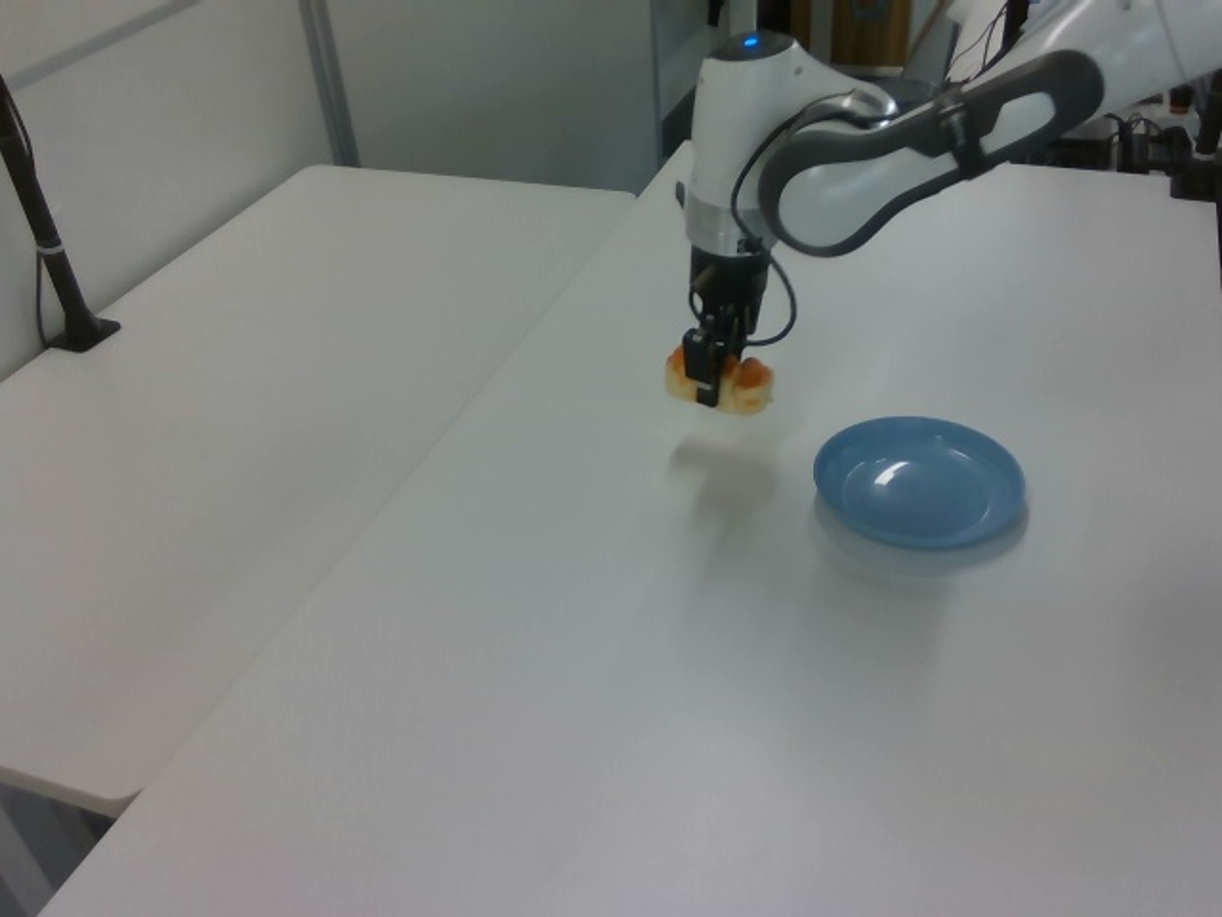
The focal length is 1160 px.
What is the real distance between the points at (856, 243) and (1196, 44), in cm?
26.8
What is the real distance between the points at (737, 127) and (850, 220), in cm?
13.9
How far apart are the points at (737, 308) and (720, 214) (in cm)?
13.0
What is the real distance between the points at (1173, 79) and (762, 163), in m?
0.314
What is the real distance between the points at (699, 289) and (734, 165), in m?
0.136
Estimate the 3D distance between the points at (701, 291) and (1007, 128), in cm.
32.6
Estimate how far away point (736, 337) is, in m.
1.178
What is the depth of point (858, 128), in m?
0.906
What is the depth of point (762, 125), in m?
0.963
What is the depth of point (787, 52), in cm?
94.2
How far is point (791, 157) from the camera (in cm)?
89.4
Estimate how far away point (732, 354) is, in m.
1.187
